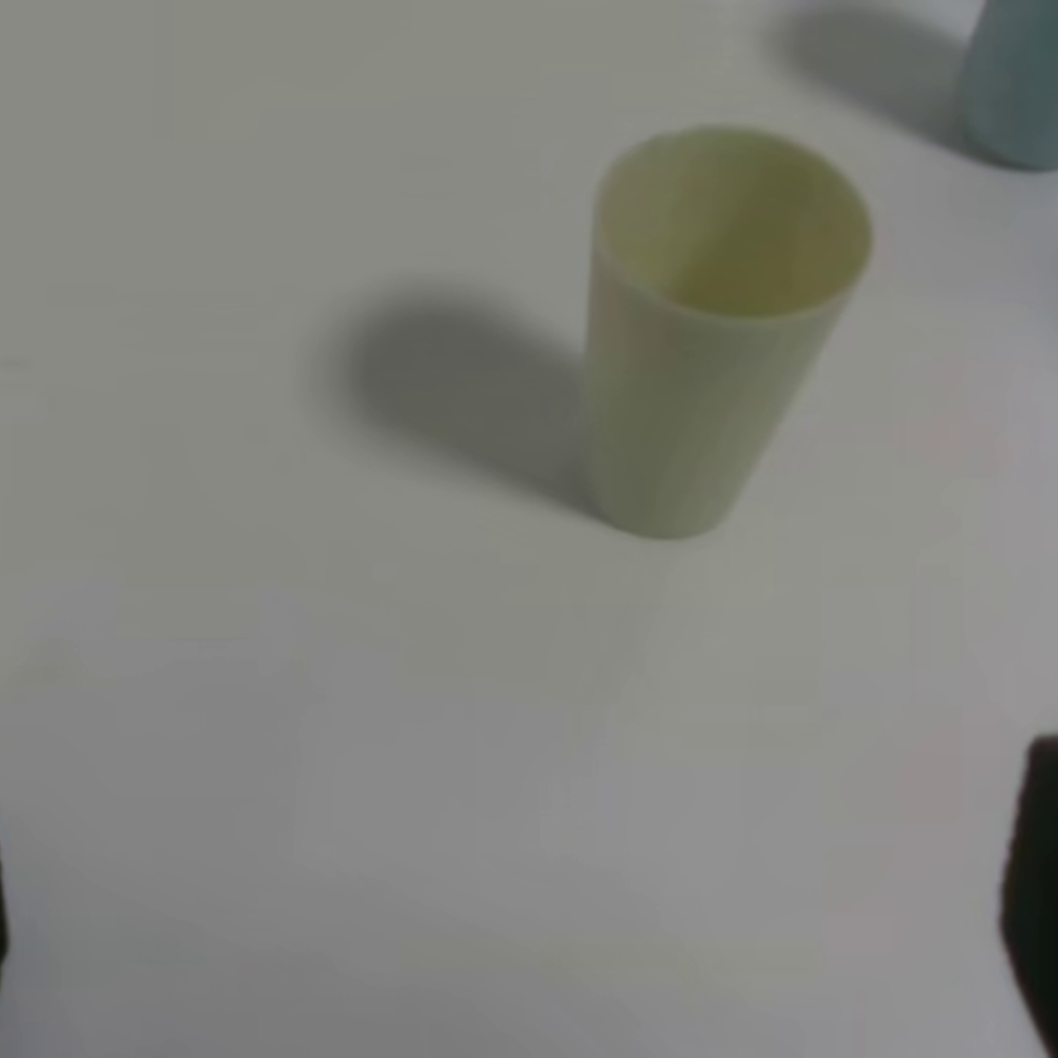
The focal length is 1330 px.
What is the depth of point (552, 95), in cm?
50.3
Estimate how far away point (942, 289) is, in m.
0.445
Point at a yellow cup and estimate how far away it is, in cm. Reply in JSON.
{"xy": [719, 320], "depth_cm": 28.8}
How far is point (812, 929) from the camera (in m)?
0.306
